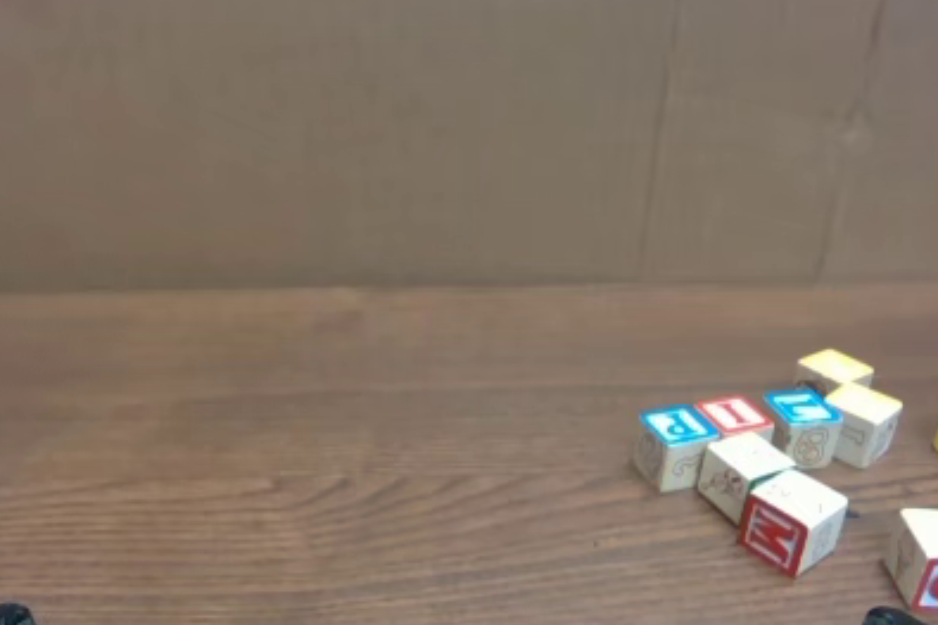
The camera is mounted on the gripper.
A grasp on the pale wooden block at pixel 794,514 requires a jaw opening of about 4 centimetres.
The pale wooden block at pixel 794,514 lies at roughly 33 centimetres from the camera.
